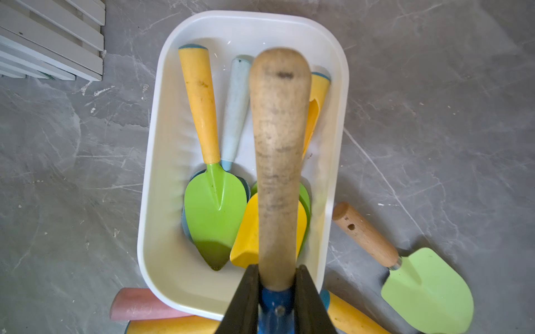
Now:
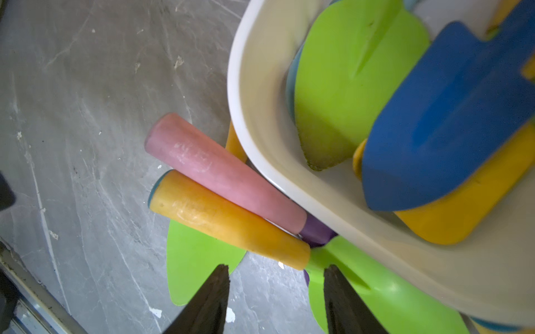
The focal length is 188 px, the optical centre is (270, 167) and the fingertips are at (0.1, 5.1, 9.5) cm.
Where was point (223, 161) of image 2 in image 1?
[157, 303]
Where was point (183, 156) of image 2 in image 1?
[134, 313]
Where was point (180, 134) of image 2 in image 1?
[128, 302]
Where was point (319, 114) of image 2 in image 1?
[208, 238]
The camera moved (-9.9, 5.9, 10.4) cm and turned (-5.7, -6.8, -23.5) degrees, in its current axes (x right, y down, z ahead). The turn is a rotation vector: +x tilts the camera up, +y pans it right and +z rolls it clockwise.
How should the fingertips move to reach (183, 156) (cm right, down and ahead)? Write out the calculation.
Match in image 1: (134, 313)
Lens distortion: small, but non-square pixels can throw off triangulation
Depth by eye ≈ 10.6 cm
Right of the camera = (x - centre x) × depth / focal length = (183 - 270) × 10.6 / 188 = -4.9 cm
Down from the camera = (y - centre y) × depth / focal length = (156 - 167) × 10.6 / 188 = -0.6 cm
From the fingertips = (right, down, depth) - fingertips = (-4.9, -0.6, 10.6) - (0.1, 5.1, 9.5) = (-5.0, -5.7, 1.1) cm
Would closing now pinch that exact spot? no
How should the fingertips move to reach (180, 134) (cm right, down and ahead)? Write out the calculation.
Match in image 1: (128, 302)
Lens distortion: small, but non-square pixels can throw off triangulation
Depth by eye ≈ 10.3 cm
Right of the camera = (x - centre x) × depth / focal length = (180 - 270) × 10.3 / 188 = -4.9 cm
Down from the camera = (y - centre y) × depth / focal length = (134 - 167) × 10.3 / 188 = -1.8 cm
From the fingertips = (right, down, depth) - fingertips = (-4.9, -1.8, 10.3) - (0.1, 5.1, 9.5) = (-5.0, -6.9, 0.8) cm
Would closing now pinch that exact spot? no
